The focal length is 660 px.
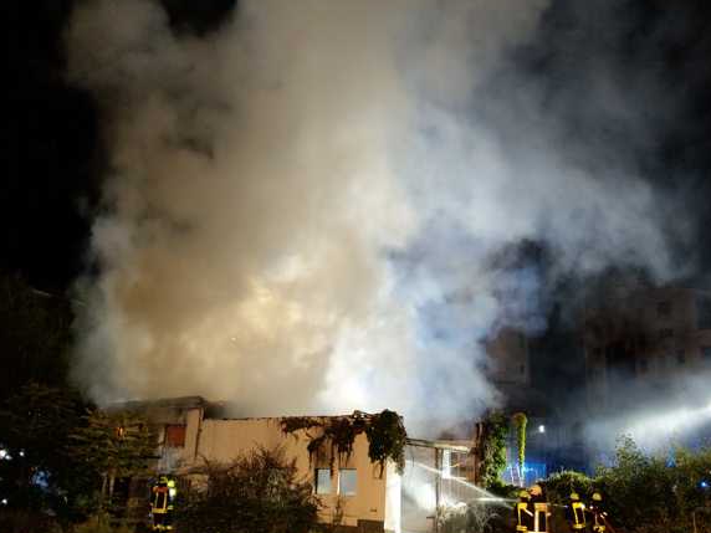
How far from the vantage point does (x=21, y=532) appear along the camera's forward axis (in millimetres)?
12695

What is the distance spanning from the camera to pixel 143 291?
26438mm

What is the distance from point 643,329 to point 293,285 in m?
34.6

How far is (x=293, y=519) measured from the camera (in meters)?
16.9

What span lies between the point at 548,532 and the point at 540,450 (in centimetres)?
3166

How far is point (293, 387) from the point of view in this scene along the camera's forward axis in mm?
22314

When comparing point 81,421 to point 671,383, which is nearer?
point 81,421

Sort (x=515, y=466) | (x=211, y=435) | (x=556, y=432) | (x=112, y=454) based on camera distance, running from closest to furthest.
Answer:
(x=112, y=454) → (x=211, y=435) → (x=515, y=466) → (x=556, y=432)

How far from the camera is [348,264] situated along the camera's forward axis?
23.8 m

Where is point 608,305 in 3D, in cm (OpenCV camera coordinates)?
(1987, 304, 5108)

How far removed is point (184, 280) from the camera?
83.8 feet

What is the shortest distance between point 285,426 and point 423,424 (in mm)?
6883

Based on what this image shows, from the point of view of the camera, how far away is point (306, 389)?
2208 centimetres

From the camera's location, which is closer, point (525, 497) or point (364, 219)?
point (525, 497)

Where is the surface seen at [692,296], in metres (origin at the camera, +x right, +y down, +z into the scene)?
(24.13, 2.15, 46.22)

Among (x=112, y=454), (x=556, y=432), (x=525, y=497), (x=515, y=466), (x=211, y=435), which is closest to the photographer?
(x=525, y=497)

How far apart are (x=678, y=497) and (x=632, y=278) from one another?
120 ft

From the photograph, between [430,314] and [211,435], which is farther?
[430,314]

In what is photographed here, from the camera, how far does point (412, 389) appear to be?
924 inches

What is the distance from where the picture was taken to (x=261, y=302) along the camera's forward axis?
24.1 meters

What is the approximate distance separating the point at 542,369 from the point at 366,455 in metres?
36.9

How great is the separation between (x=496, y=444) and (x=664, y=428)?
27715 millimetres

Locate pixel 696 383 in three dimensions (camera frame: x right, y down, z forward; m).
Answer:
(23.36, 8.01, 44.34)
